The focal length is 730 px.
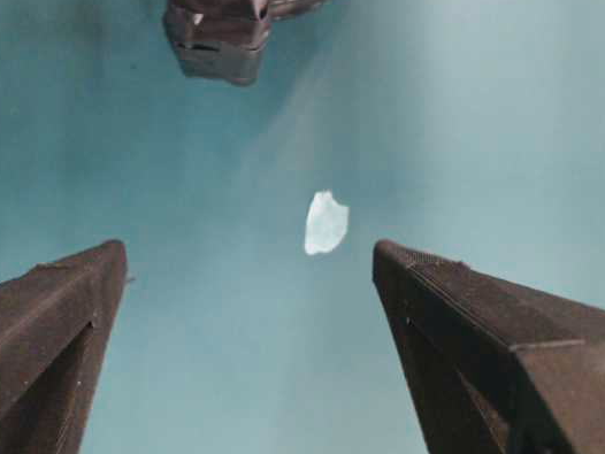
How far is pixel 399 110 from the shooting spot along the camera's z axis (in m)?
0.215

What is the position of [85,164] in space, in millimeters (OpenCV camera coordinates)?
(-63, -18, 208)

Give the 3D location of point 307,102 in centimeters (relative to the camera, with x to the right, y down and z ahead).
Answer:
(0.2, -3.6, 21.3)

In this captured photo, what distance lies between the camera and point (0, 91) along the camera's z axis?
20.8 cm

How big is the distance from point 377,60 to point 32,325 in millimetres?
142

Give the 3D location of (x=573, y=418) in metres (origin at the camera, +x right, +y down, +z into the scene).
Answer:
(0.034, 0.024, 0.093)

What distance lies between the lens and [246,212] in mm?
211

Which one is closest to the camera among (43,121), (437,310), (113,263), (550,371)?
(550,371)

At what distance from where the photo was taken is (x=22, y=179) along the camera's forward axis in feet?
0.679

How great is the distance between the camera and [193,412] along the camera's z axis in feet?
0.679

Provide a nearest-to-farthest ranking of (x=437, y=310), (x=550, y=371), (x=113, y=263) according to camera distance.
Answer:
(x=550, y=371), (x=437, y=310), (x=113, y=263)

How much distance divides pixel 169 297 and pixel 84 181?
0.042 meters

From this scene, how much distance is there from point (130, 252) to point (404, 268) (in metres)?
0.094

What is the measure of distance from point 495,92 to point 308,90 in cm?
5.5

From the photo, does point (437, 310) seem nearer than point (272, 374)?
Yes

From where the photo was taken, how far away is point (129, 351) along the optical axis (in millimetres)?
207

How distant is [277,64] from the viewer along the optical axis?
0.700ft

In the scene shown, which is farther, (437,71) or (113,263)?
(437,71)

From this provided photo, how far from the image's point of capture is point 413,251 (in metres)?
0.151

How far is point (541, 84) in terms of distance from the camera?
218 mm

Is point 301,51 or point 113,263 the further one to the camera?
point 301,51

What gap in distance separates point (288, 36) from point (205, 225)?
61mm
